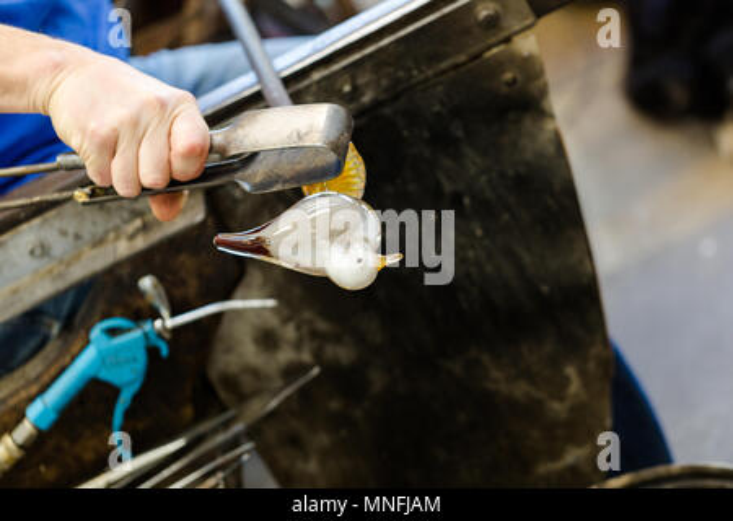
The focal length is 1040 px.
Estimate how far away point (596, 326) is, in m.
0.920
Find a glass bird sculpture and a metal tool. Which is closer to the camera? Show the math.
Glass bird sculpture: at (318, 240), depth ≈ 59.6 cm
Metal tool: at (191, 438), depth ≈ 89.5 cm
Compare the depths: 59.6 < 89.5
Closer: glass bird sculpture
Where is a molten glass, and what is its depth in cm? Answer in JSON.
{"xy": [346, 178], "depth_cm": 67.6}
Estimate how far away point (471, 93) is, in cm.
82.7
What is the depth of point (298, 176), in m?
0.599
